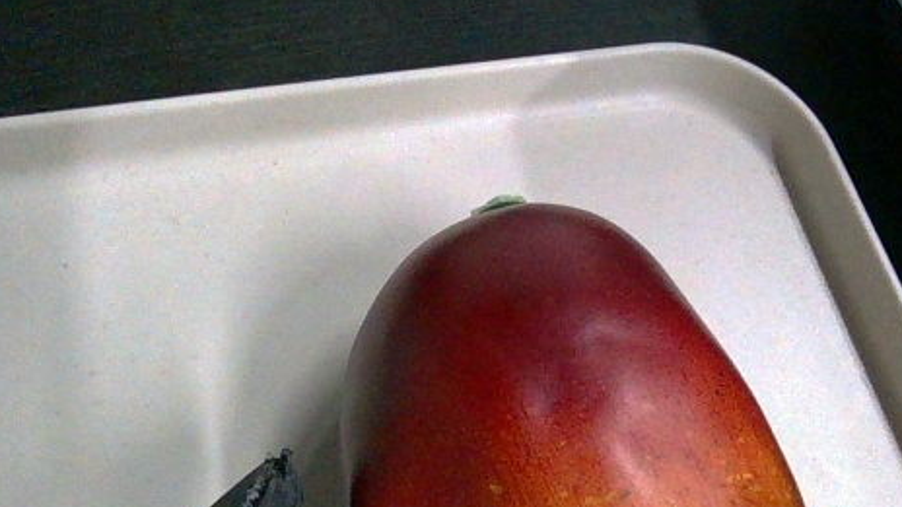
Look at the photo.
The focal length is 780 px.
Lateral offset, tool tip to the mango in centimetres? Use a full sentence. The left-right offset of the mango with respect to the end effector is 0.4 centimeters left.
